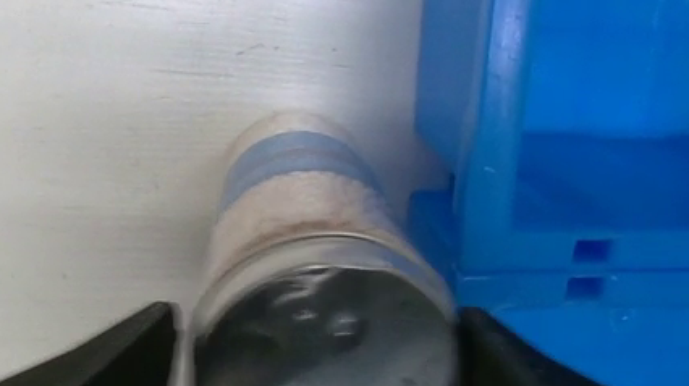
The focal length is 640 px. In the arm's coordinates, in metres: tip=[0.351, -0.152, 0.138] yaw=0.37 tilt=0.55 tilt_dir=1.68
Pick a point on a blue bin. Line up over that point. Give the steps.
Blue bin: at (650, 205)
Going straight down, the gripper lands at: (312, 319)
Error right in the image ≈ 0.106 m
Error up in the image ≈ 0.014 m
Image right, in the arm's axes = (cos(yaw), sin(yaw)) = (cos(0.37), sin(0.37)) = (0.932, 0.362)
Image up, in the arm's axes = (-sin(yaw), cos(yaw)) = (-0.362, 0.932)
Move = error right × image right + error up × image up = 0.106 × (0.932, 0.362) + 0.014 × (-0.362, 0.932) = (0.094, 0.051) m
Target = tip + move = (0.351, -0.152) + (0.094, 0.051) = (0.445, -0.101) m
Length of the move = √(0.094² + 0.051²) = 0.107 m
Lined up already (within 0.02 m)? 0.107 ≥ 0.02, so no
